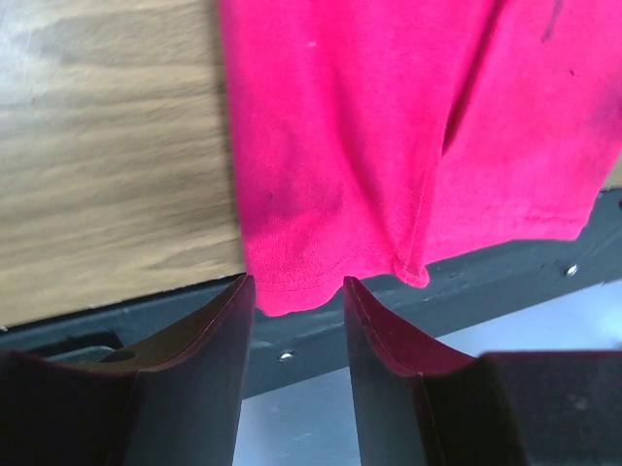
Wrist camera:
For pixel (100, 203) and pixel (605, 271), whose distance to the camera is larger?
I'd go with pixel (605, 271).
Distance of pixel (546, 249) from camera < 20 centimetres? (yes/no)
no
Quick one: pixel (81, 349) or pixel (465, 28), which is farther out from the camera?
Probably pixel (81, 349).
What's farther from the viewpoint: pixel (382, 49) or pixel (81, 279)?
The farther one is pixel (81, 279).
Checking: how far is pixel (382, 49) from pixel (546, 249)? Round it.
Roughly 22 centimetres.
